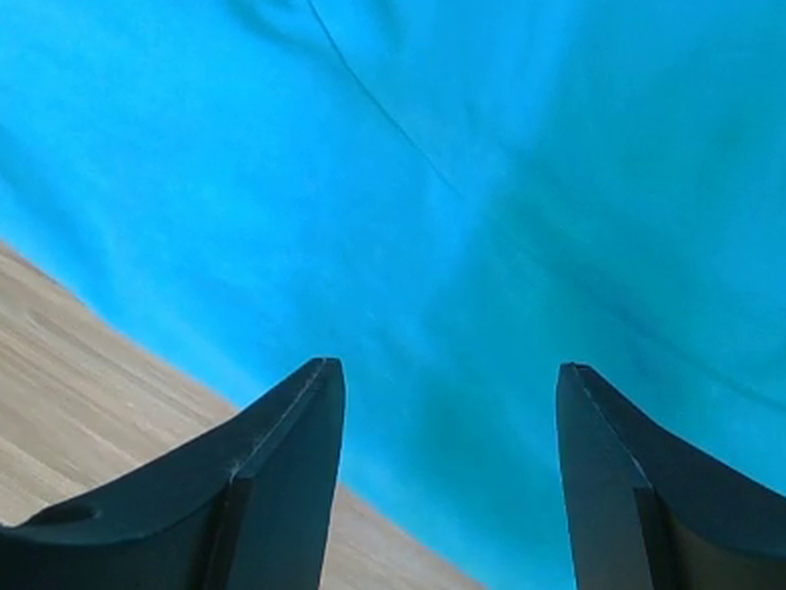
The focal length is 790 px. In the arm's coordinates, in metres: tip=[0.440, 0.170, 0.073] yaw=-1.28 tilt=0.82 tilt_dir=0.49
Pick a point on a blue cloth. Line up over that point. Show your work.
Blue cloth: at (467, 101)
Where the gripper would land: (489, 345)
Offset right in the picture ≈ -0.007 m
Offset up in the picture ≈ 0.061 m
Picture right, in the arm's axes = (cos(yaw), sin(yaw)) = (cos(-1.28), sin(-1.28)) = (0.287, -0.958)
Picture up, in the arm's axes = (-sin(yaw), cos(yaw)) = (0.958, 0.287)
Move = offset right · picture right + offset up · picture up = -0.007 · (0.287, -0.958) + 0.061 · (0.958, 0.287) = (0.056, 0.024) m
Goal = tip + move = (0.440, 0.170) + (0.056, 0.024) = (0.496, 0.194) m
Distance to move = √(0.056² + 0.024²) = 0.061 m
Already lined up (within 0.02 m)? 0.061 ≥ 0.02, so no
